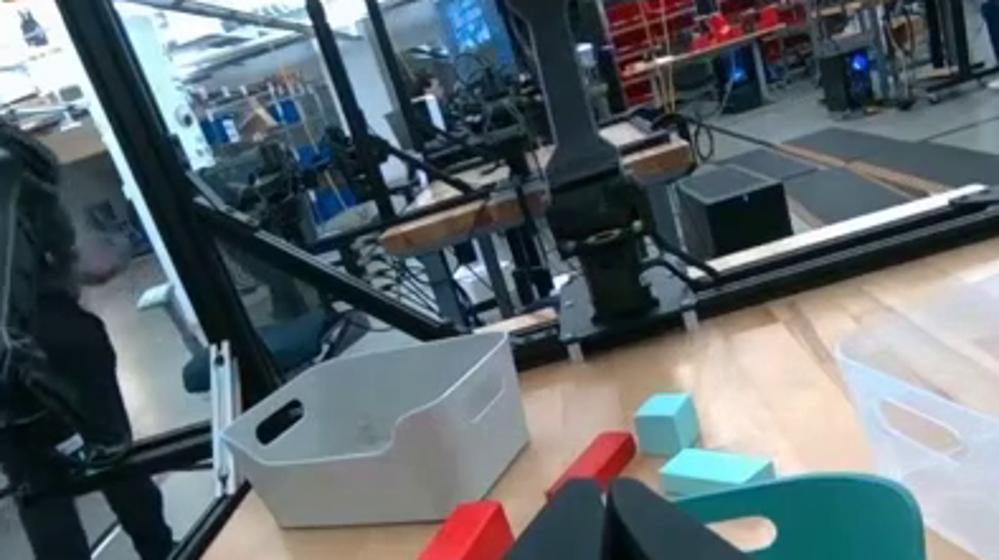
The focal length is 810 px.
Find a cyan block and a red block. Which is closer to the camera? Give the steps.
Cyan block: at (665, 419), depth ≈ 50.6 cm
Red block: at (472, 540), depth ≈ 43.4 cm
Depths: 43.4 < 50.6
Answer: red block
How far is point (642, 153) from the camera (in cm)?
190.1
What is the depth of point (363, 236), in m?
2.027
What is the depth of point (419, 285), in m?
2.166
